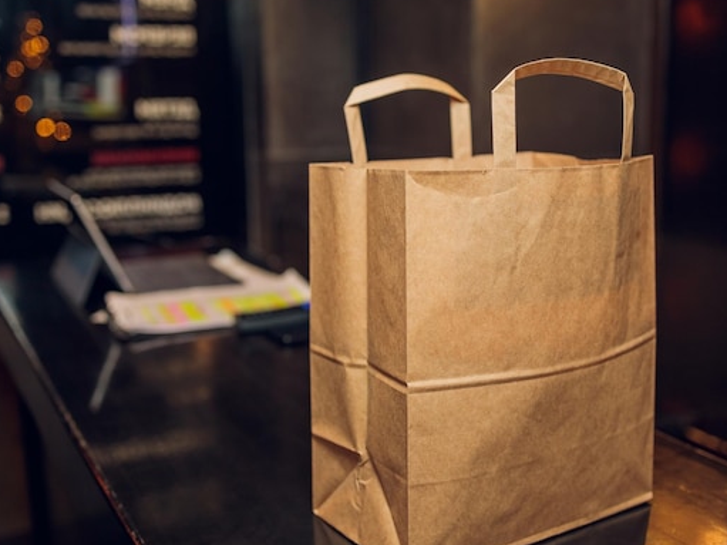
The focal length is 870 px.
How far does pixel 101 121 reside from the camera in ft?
9.82

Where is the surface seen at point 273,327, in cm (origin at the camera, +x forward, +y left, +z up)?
(147, 15, -9)

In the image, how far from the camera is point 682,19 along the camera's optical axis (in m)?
2.03

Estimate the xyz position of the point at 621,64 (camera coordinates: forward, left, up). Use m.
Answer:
(2.16, -0.65, 0.52)

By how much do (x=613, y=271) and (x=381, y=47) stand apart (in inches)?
98.1

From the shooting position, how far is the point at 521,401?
685 mm

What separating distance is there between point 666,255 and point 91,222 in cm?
138

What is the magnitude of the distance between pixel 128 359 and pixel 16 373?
0.41 meters

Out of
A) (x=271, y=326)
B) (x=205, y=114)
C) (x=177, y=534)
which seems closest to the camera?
(x=177, y=534)

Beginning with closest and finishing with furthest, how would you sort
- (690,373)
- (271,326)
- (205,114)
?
(271,326) < (690,373) < (205,114)

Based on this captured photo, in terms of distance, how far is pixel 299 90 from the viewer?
3.20 metres

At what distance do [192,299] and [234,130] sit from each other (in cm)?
168

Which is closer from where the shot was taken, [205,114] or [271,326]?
[271,326]

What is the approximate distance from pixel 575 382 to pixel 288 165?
8.49ft

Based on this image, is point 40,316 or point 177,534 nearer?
point 177,534

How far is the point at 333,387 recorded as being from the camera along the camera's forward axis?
76 cm

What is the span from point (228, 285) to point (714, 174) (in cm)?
116

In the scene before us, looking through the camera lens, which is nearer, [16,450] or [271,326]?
[271,326]

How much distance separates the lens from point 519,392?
0.68m

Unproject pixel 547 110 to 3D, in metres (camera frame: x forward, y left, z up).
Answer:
(2.36, -0.50, 0.44)

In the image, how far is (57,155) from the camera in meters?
2.93

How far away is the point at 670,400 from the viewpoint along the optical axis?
86.1 inches

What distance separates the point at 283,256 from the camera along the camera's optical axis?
3.26 meters
